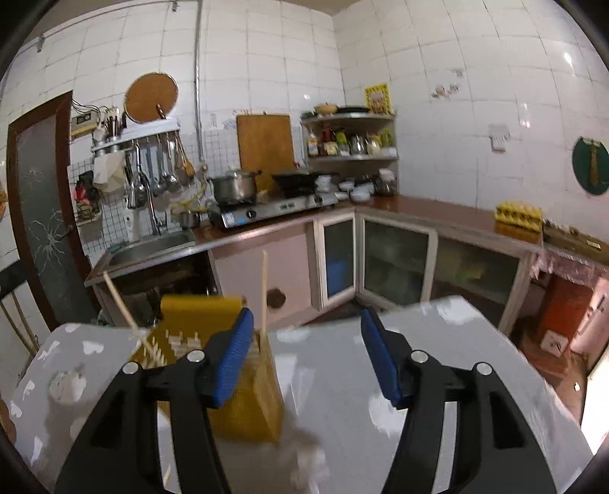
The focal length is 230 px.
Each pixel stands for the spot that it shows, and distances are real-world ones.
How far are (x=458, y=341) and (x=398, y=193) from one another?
1658mm

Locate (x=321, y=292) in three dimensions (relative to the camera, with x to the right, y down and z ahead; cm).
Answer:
(9.8, 27.2, 145.6)

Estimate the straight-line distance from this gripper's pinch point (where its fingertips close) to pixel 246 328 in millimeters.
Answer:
38

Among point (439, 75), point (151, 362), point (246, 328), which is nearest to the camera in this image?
point (246, 328)

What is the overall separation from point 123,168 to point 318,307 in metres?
1.51

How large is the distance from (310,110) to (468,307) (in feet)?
6.20

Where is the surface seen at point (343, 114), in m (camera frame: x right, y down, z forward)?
(0.282, -1.004, 1.517)

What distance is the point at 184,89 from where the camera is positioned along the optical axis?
113.8cm

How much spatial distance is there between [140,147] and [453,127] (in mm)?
2039

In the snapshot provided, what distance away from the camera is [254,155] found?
1.55 meters

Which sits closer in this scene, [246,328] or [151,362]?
[246,328]

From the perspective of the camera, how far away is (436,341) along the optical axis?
33.8cm

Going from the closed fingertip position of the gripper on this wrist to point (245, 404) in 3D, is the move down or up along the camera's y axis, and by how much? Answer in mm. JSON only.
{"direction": "down", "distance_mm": 103}

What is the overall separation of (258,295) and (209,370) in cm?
122.5

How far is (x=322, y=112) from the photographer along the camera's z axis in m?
1.55

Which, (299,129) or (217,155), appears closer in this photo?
(217,155)

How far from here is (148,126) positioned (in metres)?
1.06

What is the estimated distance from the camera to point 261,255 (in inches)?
47.48

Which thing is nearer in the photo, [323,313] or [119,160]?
[119,160]

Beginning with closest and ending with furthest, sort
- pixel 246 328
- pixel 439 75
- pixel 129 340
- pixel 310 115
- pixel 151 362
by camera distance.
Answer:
pixel 246 328 < pixel 151 362 < pixel 129 340 < pixel 439 75 < pixel 310 115

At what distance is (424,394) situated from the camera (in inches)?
2.21

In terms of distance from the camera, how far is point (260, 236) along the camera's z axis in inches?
46.20

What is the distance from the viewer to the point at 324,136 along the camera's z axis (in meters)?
1.71

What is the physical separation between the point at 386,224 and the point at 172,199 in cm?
131.3

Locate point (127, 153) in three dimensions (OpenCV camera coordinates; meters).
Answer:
(-1.071, -0.580, 1.021)

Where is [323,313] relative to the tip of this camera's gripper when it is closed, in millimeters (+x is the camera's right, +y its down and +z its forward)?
(120, 400, 1420)

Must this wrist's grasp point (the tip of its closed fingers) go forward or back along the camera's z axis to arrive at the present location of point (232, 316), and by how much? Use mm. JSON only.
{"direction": "forward", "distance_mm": 101}
